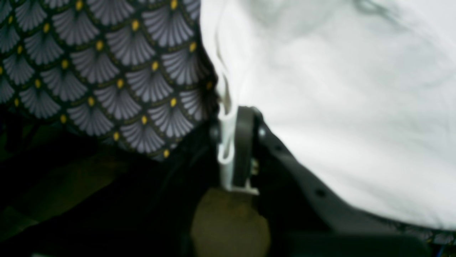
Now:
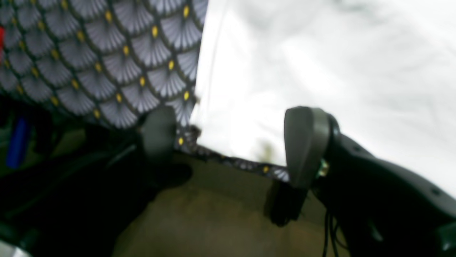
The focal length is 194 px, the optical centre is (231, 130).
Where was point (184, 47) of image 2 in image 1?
[171, 46]
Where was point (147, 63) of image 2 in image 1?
[126, 62]
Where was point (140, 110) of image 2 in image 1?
[118, 117]
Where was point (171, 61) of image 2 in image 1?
[155, 62]
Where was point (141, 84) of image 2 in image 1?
[119, 86]
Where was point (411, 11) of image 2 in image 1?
[435, 19]
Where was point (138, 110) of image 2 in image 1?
[116, 118]
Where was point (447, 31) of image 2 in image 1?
out of view
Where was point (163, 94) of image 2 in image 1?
[145, 100]
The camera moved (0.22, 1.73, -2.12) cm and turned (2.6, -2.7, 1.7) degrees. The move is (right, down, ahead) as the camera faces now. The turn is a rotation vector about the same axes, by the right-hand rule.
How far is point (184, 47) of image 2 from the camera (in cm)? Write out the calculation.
Match in image 1: (171, 46)
Lens distortion: small
Corrected for the turn = (171, 46) rotated by (-2.6, 2.7, -1.7) degrees = (180, 59)
Shift in y = 59 - 47 = 12 px
Pixels from centre = 59 - 130 = -71 px
Depth = (focal length × move down - pixels from centre × move ahead) / shift = (194 × 1.73 - (-71) × (-2.12)) / 12 = (335.62 - 150.52) / 12 = 185.1 / 12 = 15.4 cm
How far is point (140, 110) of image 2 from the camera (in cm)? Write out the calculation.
Match in image 1: (118, 117)
Lens distortion: small
Corrected for the turn = (118, 117) rotated by (-2.6, 2.7, -1.7) degrees = (130, 129)
Shift in y = 129 - 110 = 19 px
Pixels from centre = 129 - 130 = -1 px
Depth = (focal length × move down - pixels from centre × move ahead) / shift = (194 × 1.73 - (-1) × (-2.12)) / 19 = (335.62 - 2.12) / 19 = 333.5 / 19 = 17.6 cm
